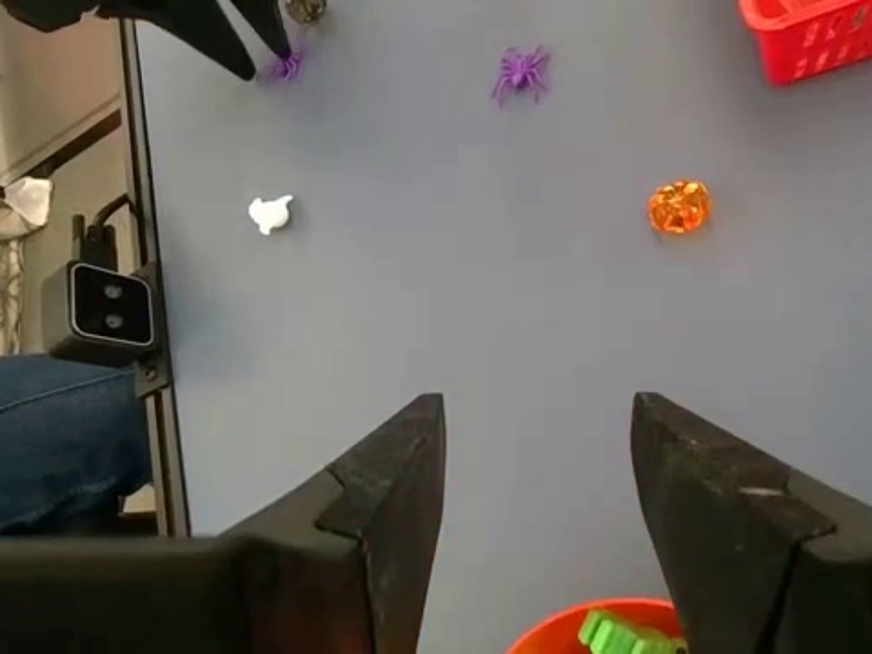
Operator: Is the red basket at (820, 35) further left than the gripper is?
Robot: no
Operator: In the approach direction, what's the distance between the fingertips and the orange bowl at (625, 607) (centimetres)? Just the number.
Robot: 4.9
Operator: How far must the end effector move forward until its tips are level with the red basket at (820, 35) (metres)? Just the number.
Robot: 0.127
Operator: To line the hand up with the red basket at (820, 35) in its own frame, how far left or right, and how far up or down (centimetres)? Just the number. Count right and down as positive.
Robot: (10.5, -7.9)
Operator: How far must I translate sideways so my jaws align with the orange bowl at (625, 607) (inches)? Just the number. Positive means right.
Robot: 1.4
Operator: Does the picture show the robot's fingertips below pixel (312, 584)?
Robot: no
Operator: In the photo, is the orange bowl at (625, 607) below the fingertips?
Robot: yes
